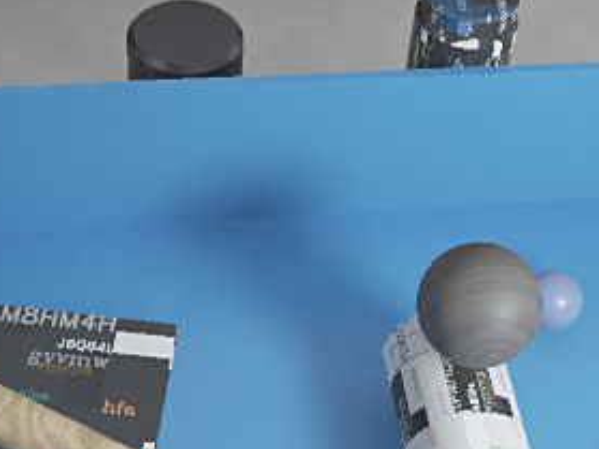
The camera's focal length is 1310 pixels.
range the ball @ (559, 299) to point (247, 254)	200 millimetres.
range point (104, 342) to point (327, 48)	1317 millimetres.
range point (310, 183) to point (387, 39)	1243 millimetres.
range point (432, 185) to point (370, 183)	43 millimetres.
